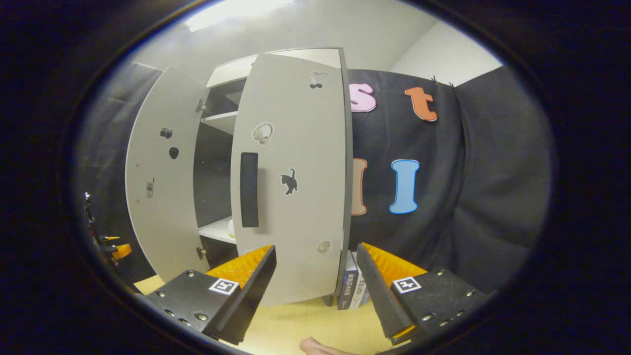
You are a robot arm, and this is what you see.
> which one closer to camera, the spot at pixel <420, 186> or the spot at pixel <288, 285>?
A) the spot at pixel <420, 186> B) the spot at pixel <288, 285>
B)
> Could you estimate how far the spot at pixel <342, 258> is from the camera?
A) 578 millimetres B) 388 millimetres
B)
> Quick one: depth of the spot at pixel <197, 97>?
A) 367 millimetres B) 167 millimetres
A)
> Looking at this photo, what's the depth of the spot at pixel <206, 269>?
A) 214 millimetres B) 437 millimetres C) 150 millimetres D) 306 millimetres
B)
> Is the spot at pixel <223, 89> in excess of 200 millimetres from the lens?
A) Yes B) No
A)
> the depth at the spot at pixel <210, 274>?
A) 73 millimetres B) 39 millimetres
A)
